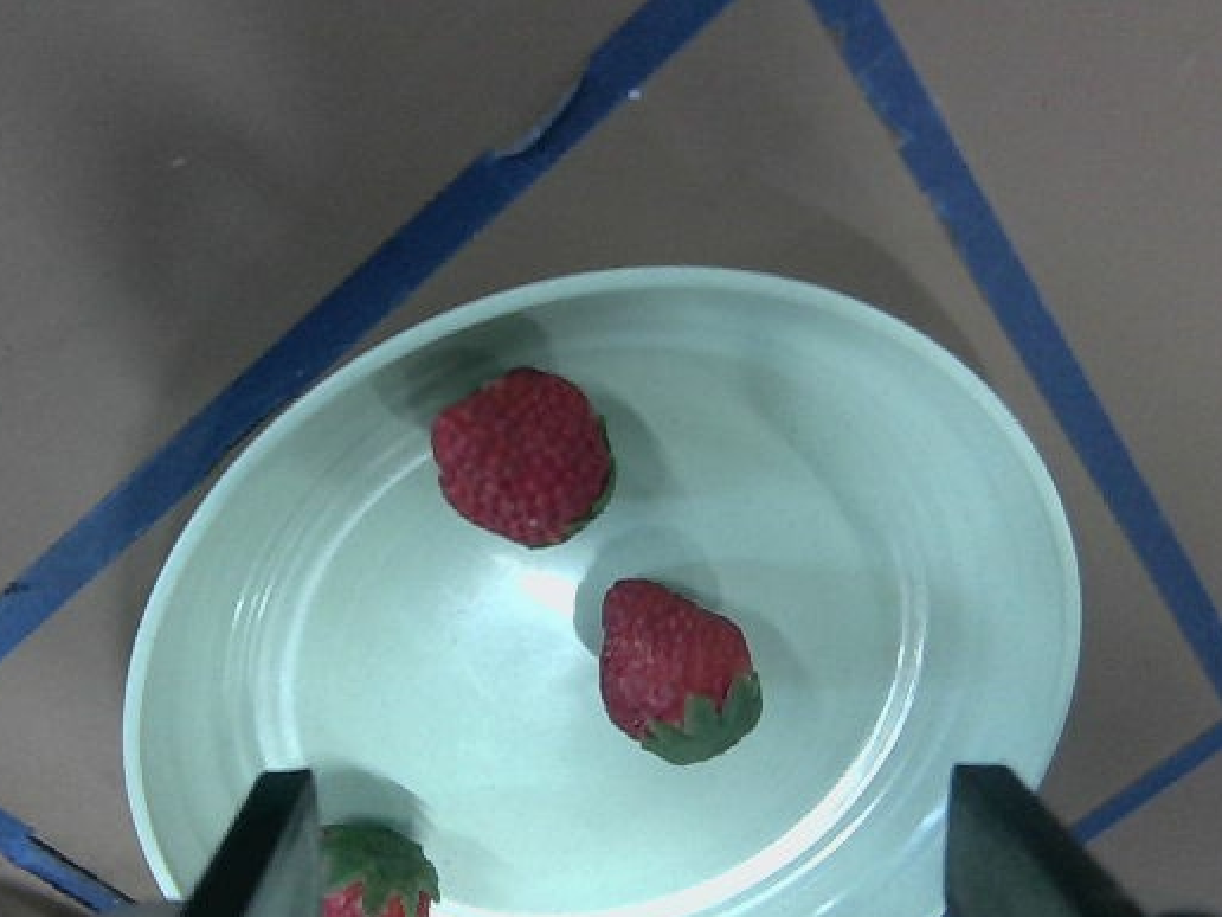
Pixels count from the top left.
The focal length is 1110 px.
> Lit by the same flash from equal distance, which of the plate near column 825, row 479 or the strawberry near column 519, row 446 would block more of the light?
the plate
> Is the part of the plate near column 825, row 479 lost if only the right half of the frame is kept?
no
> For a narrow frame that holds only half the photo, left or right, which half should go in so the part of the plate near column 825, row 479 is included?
right
